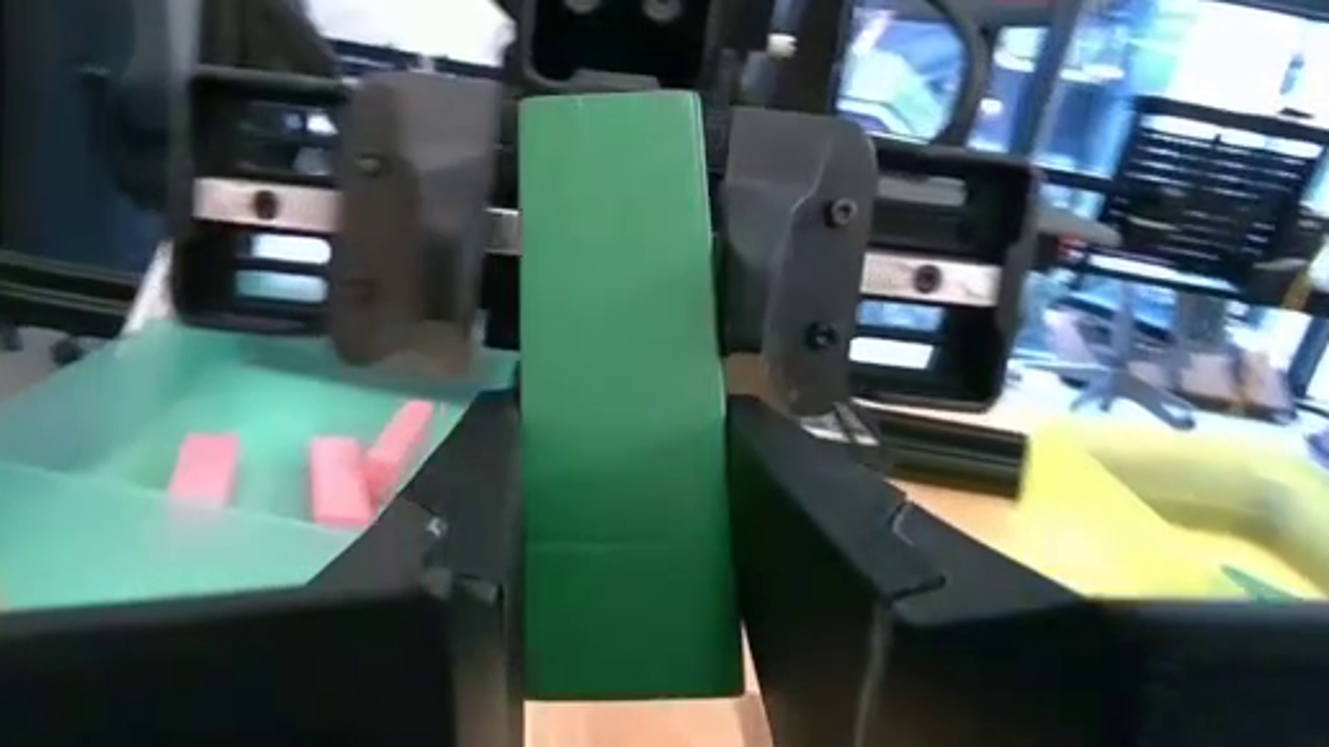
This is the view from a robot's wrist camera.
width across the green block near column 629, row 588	2.3 cm
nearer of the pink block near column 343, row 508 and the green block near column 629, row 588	the green block
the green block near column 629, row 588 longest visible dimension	7.2 cm
